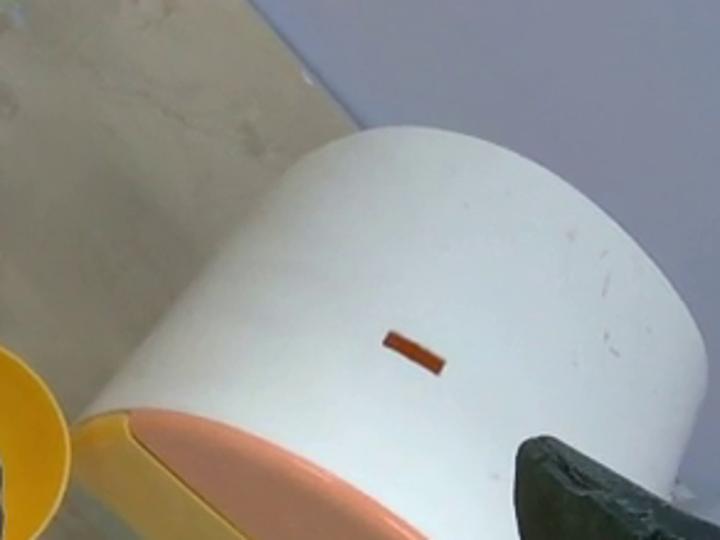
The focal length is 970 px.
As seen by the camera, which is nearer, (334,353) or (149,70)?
(334,353)

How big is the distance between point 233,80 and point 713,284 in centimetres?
33.1

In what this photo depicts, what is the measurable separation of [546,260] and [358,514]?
12.9 centimetres

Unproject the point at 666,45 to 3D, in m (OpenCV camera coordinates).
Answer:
(0.163, -0.119, 0.549)

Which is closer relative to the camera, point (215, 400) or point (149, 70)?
point (215, 400)

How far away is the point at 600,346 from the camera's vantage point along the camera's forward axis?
37.3 centimetres

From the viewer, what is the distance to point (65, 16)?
573 mm

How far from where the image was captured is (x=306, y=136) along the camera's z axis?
2.128 feet

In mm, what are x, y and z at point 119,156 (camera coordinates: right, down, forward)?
(-142, -67, 566)

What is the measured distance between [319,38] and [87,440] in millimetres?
383

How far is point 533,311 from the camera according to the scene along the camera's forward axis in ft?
1.186

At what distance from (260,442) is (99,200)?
0.939ft

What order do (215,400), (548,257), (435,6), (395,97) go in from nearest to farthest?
(215,400), (548,257), (435,6), (395,97)

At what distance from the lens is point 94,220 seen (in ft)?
1.791

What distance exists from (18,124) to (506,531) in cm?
36.5

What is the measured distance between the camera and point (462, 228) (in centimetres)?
37.2

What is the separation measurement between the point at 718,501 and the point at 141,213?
0.487 metres

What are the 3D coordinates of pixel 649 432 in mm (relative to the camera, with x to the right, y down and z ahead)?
(112, 64, 384)

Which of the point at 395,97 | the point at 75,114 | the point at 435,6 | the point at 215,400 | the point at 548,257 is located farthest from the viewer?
the point at 395,97

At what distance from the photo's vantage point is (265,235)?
1.300ft

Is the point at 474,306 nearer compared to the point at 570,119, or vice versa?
the point at 474,306

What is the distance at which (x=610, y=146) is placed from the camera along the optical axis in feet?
1.993

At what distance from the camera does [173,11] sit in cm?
61.8
